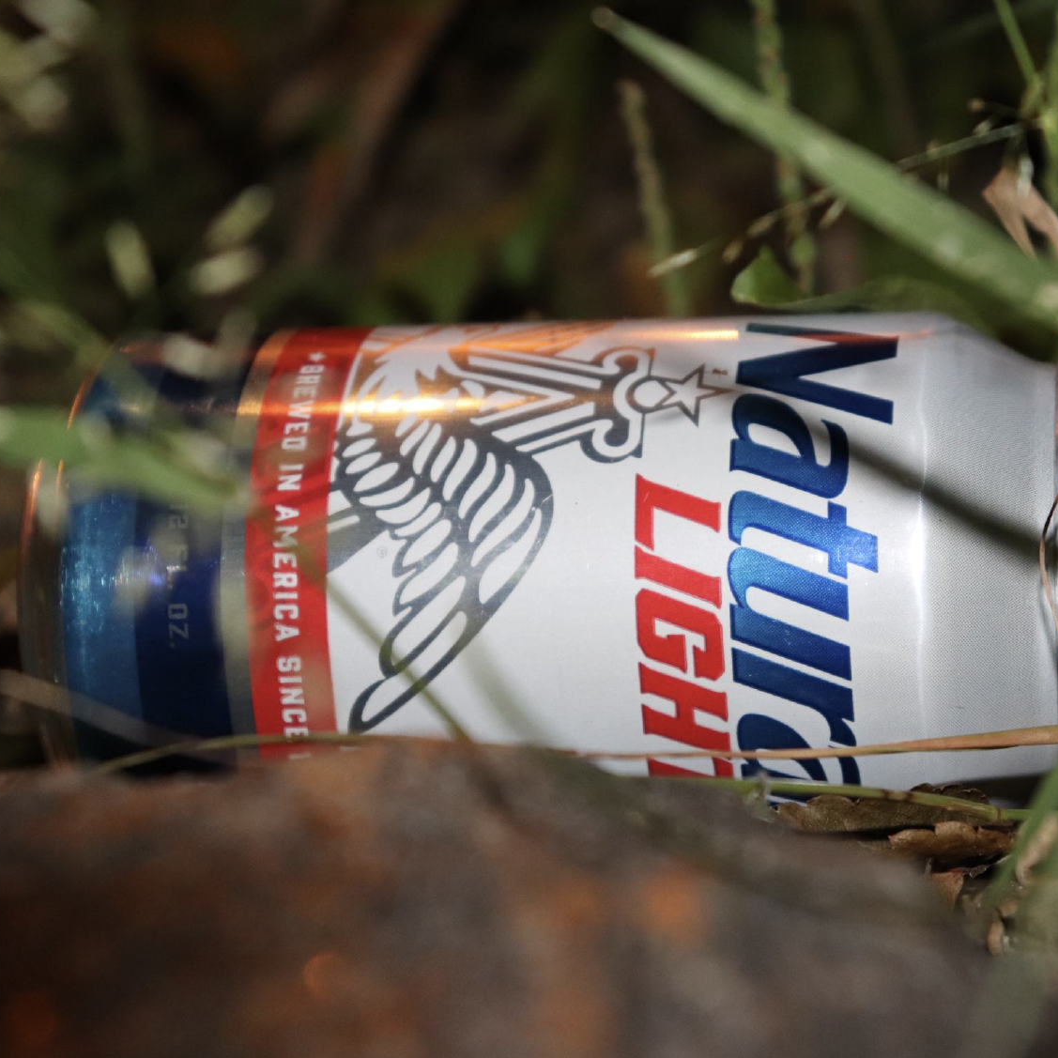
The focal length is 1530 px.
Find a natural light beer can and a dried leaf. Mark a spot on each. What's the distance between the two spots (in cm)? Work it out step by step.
Natural light beer can: pixel (580, 548), depth: about 18.6 cm
Dried leaf: pixel (873, 812), depth: about 18.3 cm
Difference in the image plane: about 4.7 cm
Depth difference = 18.6 - 18.3 = 0.3 cm
Total distance = sqrt(difference in the image plane^2 + depth difference^2) = sqrt(4.7^2 + 0.3^2) = 4.7 cm
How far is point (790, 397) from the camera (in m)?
0.19
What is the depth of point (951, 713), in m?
0.18
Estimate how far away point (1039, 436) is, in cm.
18.8
